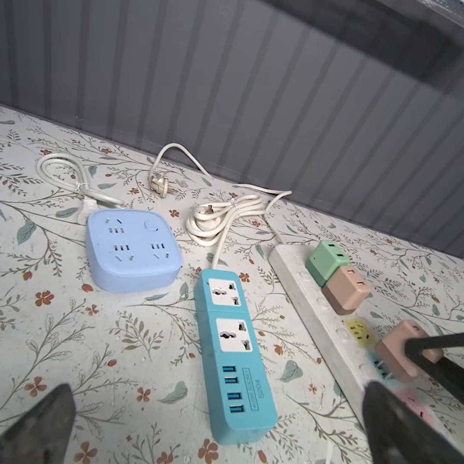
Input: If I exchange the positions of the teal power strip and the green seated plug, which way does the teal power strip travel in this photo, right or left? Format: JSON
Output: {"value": "right"}
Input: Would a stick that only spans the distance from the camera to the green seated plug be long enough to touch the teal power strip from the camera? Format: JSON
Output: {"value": "yes"}
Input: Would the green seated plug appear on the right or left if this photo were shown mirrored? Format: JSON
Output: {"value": "left"}
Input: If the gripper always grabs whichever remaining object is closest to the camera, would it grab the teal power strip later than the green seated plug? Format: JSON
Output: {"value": "no"}
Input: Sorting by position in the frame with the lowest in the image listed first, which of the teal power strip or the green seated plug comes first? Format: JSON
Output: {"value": "the teal power strip"}
